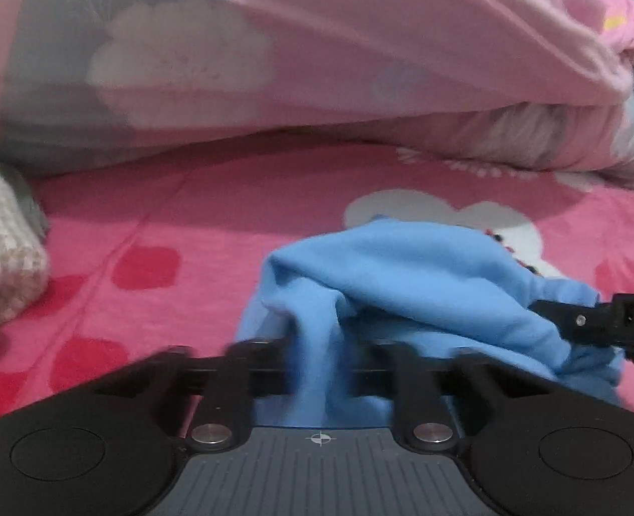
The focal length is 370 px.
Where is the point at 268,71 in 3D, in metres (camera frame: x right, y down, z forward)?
(-0.032, -0.119, 0.219)

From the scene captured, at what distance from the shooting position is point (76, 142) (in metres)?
0.25

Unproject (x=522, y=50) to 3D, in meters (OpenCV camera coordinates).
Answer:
(0.149, -0.147, 0.211)

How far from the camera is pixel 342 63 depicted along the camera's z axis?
0.22 metres

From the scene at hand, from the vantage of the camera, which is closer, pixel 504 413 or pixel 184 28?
pixel 504 413

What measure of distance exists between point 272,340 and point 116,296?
13.9 cm

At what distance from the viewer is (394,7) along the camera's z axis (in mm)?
184

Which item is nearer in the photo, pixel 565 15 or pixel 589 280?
pixel 565 15

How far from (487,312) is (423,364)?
49mm

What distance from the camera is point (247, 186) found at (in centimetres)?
30.7

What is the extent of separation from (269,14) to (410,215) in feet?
0.64

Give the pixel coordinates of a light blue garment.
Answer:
(411, 278)

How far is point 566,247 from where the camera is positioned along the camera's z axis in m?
0.31

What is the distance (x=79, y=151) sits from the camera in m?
0.27

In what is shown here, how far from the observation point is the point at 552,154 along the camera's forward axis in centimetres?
40.6

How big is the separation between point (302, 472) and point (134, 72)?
0.24 meters

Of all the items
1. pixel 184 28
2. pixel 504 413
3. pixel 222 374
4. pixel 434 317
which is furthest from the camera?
pixel 184 28

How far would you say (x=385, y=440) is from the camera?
6.3cm

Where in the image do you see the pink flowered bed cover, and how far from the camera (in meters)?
[171, 218], 0.266 meters
